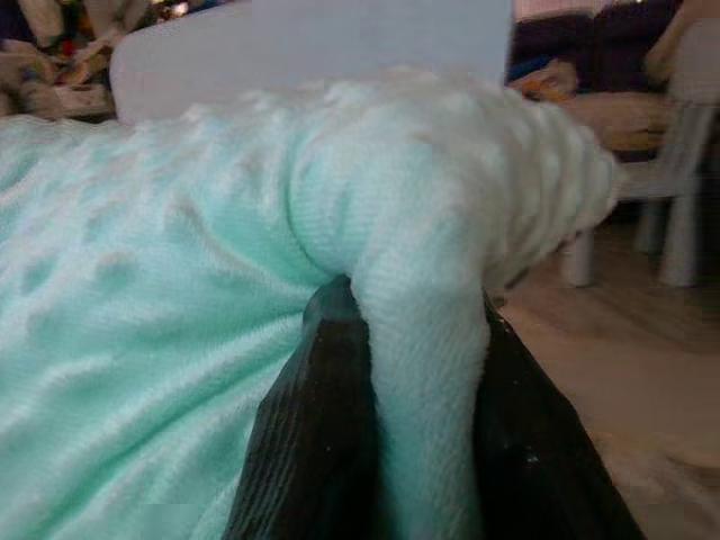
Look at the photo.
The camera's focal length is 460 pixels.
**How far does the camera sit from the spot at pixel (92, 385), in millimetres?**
94

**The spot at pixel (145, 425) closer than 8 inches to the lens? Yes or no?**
Yes.

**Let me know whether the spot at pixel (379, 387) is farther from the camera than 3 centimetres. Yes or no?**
Yes.

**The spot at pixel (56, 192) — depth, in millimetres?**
129

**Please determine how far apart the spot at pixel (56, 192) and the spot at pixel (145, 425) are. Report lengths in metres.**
0.078

